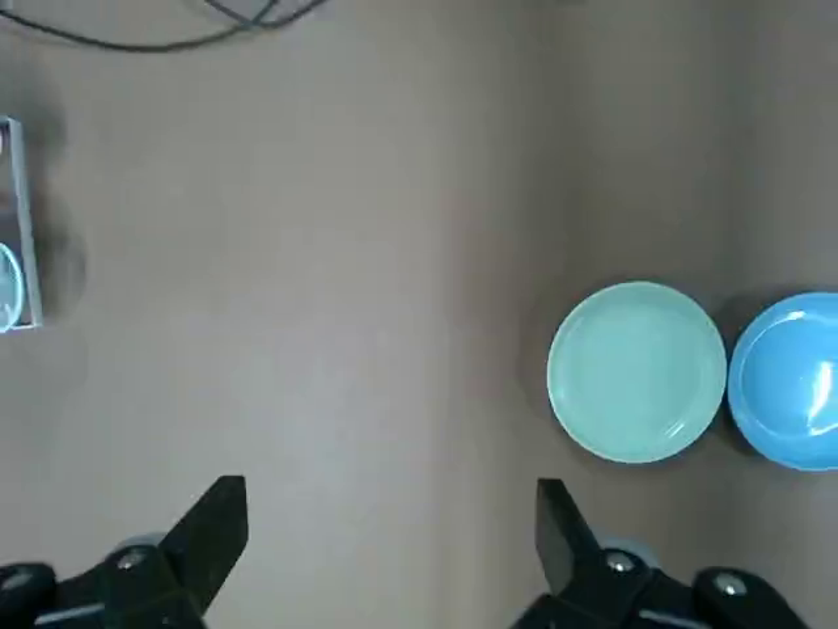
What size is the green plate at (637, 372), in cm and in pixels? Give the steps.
Actual size ≈ 20.4 cm
Edges: (636, 281), (636, 463)
Size in the image = 463 - 281 = 182 px
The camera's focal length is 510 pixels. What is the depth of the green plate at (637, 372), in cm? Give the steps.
Depth = focal length × actual size / size in the image = 510 × 20.4 / 182 = 57.2 cm
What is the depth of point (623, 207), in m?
0.573
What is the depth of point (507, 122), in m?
0.569
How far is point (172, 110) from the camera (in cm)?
56.7
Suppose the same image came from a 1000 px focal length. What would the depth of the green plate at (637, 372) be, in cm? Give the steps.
Depth = focal length × actual size / size in the image = 1000 × 20.4 / 182 = 112.1 cm
